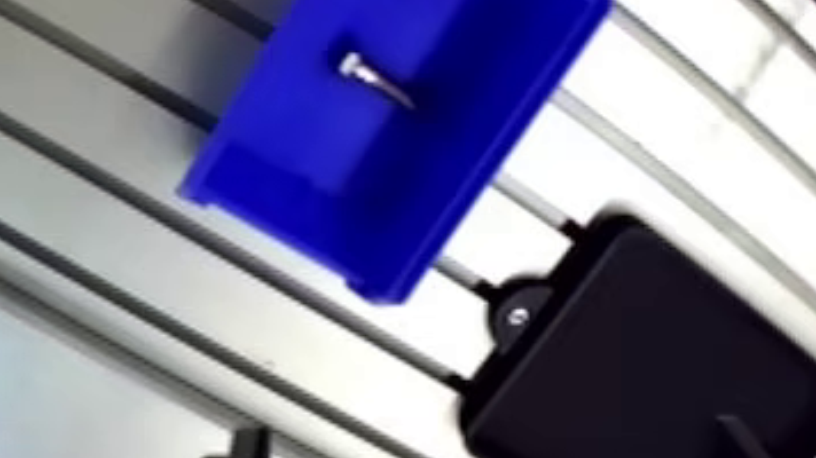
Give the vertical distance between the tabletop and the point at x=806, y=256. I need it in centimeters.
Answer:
about 0.0cm
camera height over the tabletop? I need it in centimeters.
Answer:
about 40.3cm
